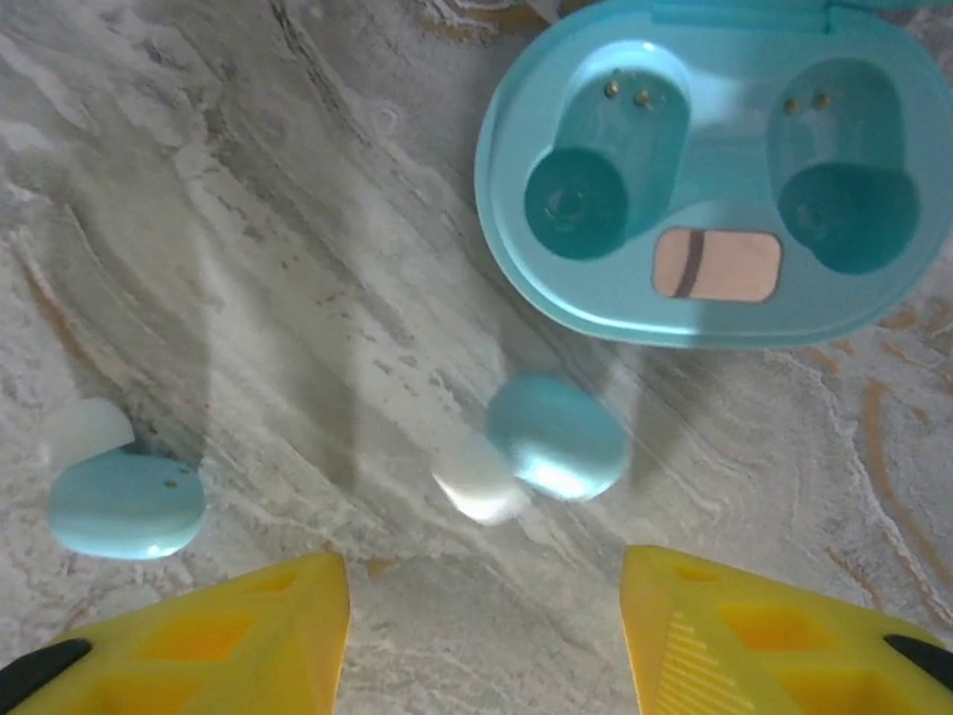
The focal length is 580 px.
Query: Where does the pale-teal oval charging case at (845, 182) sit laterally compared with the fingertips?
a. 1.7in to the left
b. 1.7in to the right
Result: b. 1.7in to the right
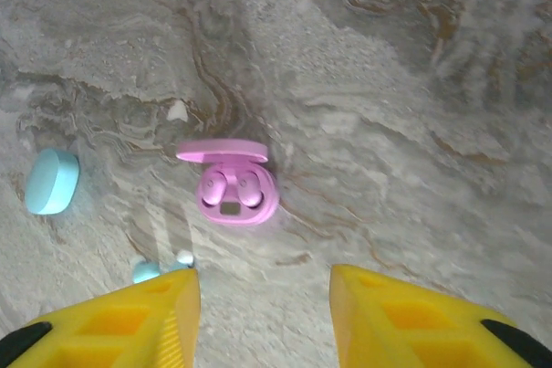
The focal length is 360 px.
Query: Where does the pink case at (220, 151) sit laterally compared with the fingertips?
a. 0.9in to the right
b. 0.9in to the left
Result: b. 0.9in to the left
